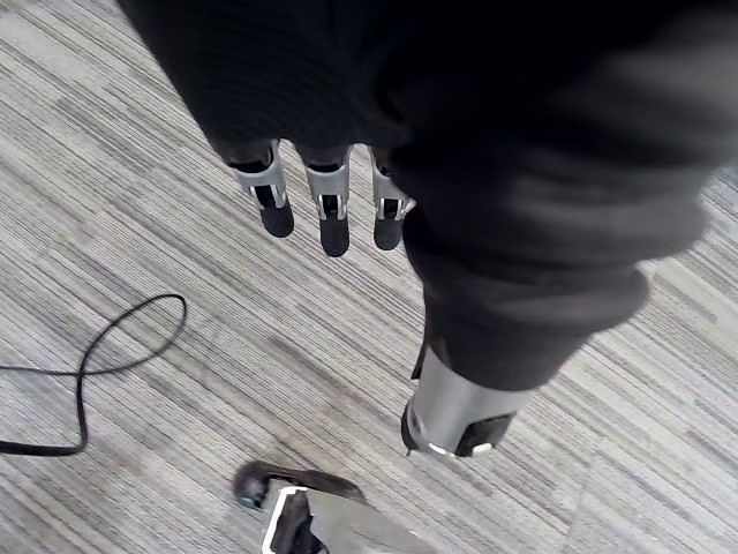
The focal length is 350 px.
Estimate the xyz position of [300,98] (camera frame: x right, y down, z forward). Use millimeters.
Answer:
(-15, -36, 64)

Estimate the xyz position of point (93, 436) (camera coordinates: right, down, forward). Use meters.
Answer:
(-0.396, 0.200, 0.480)

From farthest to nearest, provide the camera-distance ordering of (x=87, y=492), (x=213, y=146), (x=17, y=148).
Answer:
(x=17, y=148) → (x=87, y=492) → (x=213, y=146)

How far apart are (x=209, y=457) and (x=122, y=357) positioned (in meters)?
0.199

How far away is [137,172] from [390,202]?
0.629m

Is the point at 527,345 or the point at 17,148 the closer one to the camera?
the point at 527,345

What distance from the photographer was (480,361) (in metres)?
0.081

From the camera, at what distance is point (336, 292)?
608 millimetres

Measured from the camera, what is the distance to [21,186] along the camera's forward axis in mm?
555

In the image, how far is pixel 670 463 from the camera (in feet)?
2.148

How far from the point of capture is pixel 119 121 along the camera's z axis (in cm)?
61.9

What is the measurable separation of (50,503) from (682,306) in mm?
1180

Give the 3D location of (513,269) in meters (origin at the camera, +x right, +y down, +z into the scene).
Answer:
(0.024, -0.004, 0.062)

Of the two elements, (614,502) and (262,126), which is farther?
(614,502)

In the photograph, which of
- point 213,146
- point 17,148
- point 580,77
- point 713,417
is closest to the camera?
point 580,77

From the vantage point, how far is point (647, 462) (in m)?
0.645

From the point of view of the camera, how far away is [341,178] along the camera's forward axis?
15.3 centimetres

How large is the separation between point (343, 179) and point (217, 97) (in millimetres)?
91

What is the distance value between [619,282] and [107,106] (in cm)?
84.4

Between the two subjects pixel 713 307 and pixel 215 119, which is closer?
pixel 215 119

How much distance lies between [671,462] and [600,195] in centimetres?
86.7

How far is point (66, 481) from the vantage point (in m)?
0.458

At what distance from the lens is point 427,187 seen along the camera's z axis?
0.208ft
